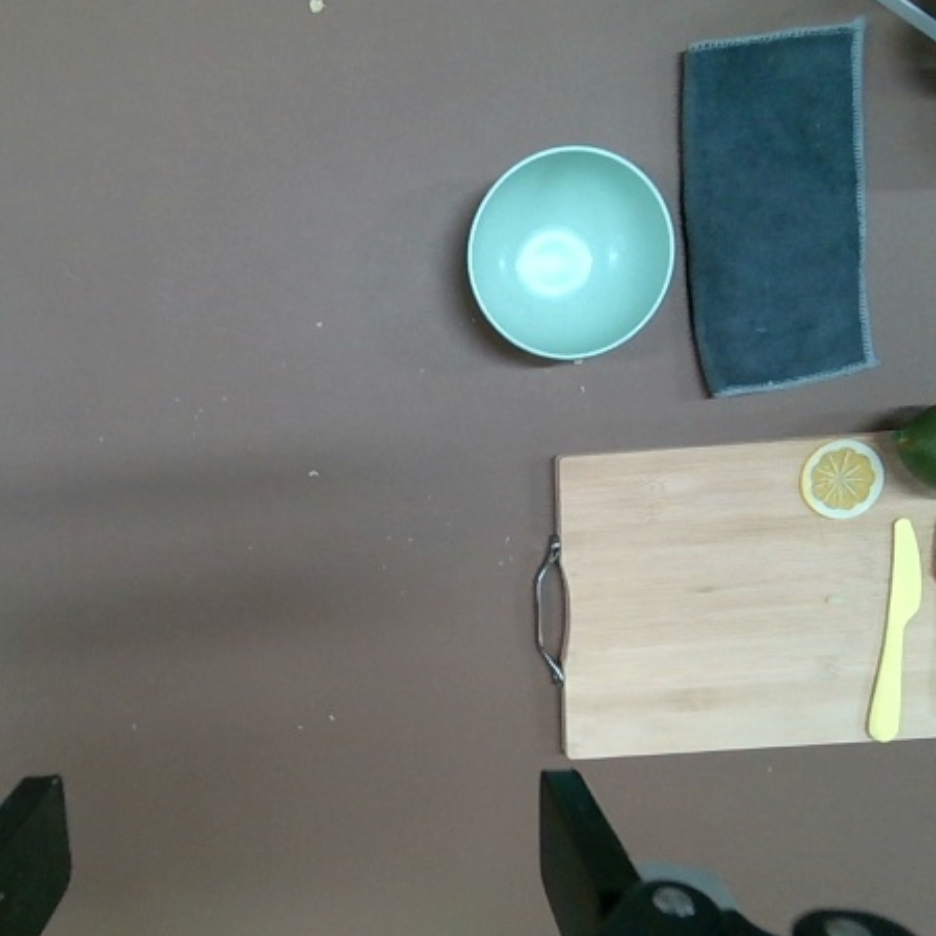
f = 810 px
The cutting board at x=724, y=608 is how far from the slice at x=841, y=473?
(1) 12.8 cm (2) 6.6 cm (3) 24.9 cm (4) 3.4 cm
1
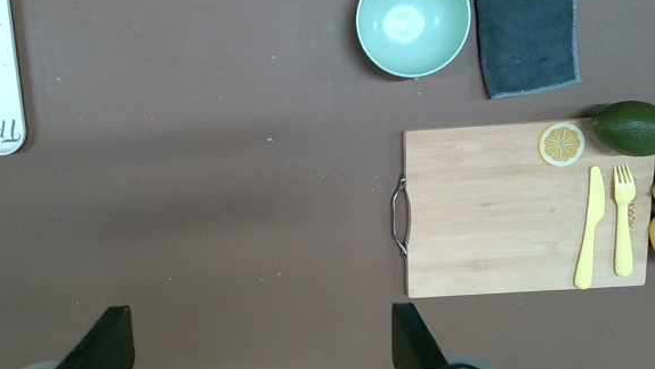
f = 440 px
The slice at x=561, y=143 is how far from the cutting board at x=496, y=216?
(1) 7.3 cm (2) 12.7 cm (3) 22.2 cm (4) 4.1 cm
2
